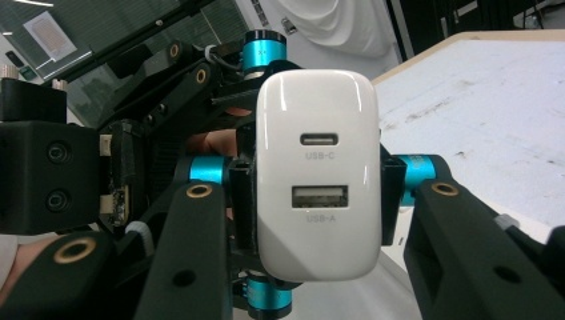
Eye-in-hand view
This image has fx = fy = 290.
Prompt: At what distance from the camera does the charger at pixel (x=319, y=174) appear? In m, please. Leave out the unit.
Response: 0.078

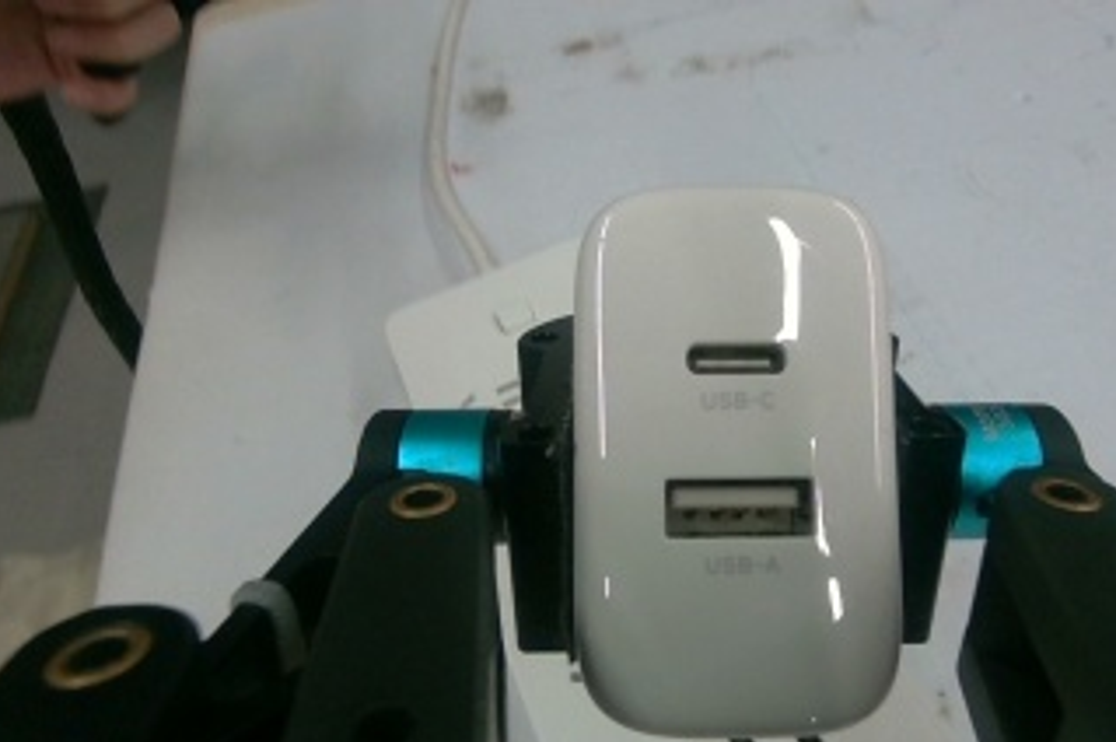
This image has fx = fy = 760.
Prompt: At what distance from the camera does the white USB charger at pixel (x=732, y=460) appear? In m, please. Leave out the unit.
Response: 0.082

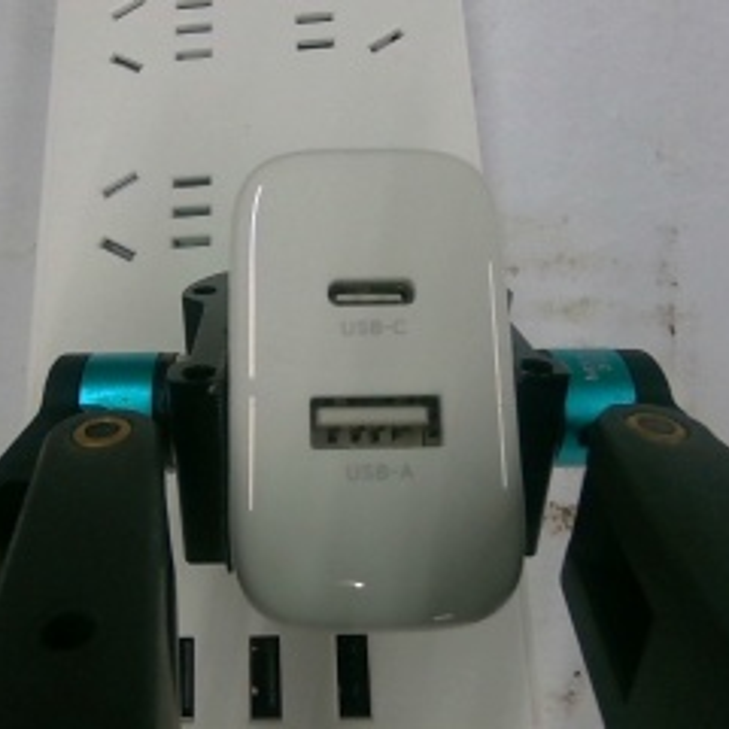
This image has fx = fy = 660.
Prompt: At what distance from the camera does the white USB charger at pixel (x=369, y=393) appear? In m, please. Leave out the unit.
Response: 0.079

